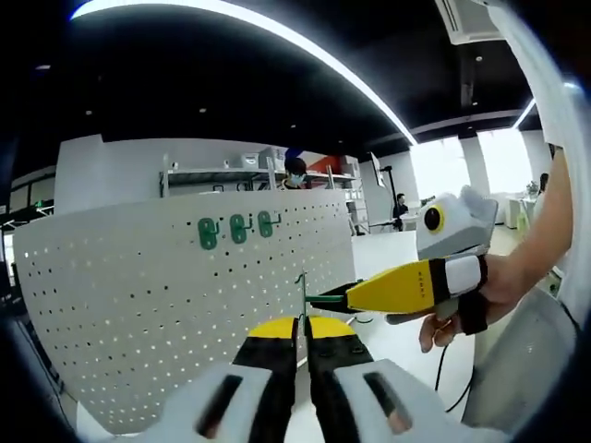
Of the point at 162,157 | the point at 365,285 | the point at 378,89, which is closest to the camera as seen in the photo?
the point at 365,285

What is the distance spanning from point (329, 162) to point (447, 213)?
489.2cm

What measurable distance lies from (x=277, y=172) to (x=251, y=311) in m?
2.73

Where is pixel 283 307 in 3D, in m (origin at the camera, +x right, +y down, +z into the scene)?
(-0.026, 0.153, 0.340)

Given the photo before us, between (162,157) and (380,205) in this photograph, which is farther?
(380,205)

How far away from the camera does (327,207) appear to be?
1.503 feet

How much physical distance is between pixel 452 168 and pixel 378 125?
252.2cm

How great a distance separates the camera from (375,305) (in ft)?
0.34

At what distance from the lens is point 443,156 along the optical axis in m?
4.11

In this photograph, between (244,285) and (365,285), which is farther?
(244,285)

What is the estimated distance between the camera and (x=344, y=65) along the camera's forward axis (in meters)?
1.64

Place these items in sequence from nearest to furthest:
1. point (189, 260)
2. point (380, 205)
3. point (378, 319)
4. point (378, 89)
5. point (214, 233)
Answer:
point (189, 260), point (214, 233), point (378, 319), point (378, 89), point (380, 205)

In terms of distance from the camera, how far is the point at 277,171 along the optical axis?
9.362ft

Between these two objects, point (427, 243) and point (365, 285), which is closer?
point (365, 285)

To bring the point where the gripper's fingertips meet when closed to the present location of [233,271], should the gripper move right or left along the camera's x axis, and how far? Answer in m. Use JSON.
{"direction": "left", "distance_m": 0.096}

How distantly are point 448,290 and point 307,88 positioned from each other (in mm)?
3063

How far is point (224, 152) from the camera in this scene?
286.5 centimetres

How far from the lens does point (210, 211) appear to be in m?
0.26

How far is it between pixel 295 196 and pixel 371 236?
1.71 m

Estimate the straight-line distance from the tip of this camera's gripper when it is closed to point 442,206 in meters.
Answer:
0.17

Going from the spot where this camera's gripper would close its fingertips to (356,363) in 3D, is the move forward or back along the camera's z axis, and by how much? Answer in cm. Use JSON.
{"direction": "back", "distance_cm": 6.8}

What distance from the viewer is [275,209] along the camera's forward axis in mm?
347

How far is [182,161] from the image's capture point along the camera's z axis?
7.722ft

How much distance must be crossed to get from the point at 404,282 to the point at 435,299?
0.03m

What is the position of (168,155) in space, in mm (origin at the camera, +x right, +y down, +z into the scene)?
(-1841, -991, 2207)

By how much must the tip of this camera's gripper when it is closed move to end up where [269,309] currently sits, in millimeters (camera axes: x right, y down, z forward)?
(-48, 97, 193)

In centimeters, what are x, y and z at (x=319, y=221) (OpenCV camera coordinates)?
(4.9, -0.9, 43.4)
